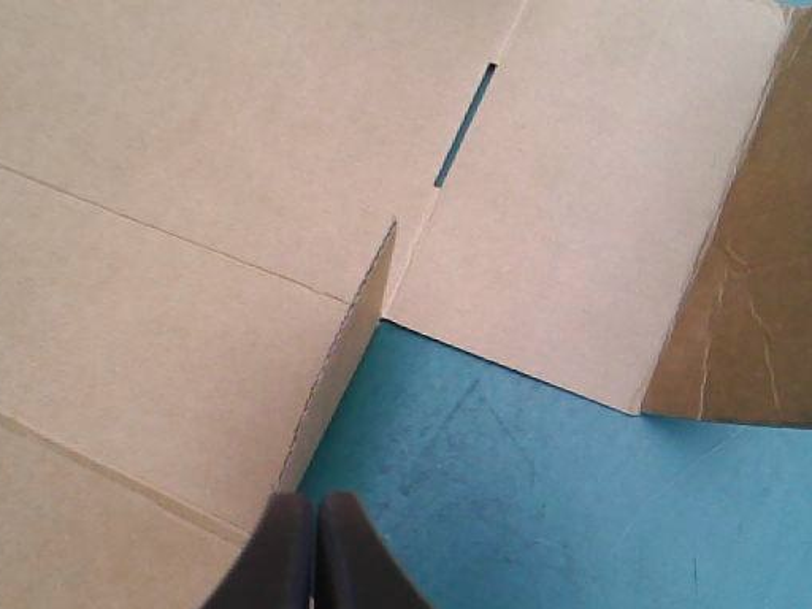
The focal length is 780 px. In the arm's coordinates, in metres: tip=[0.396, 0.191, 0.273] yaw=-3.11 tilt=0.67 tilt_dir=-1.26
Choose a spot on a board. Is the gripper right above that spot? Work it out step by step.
Board: pixel (118, 300)
Where the gripper would land: (406, 560)
Offset right in the picture: about -0.124 m
Offset up in the picture: about 0.108 m
Picture right, in the arm's axes = (cos(yaw), sin(yaw)) = (cos(-3.11), sin(-3.11)) = (-1.000, -0.032)
Picture up, in the arm's axes = (-sin(yaw), cos(yaw)) = (0.032, -1.000)
Move = offset right * picture right + offset up * picture up = -0.124 * (-1.000, -0.032) + 0.108 * (0.032, -1.000) = (0.127, -0.104) m
Target = tip + move = (0.396, 0.191) + (0.127, -0.104) = (0.523, 0.087) m
Length of the move = sqrt(0.127^2 + (-0.104)^2) = 0.164 m
Lined up (within 0.02 m)? 0.164 >= 0.02, so no
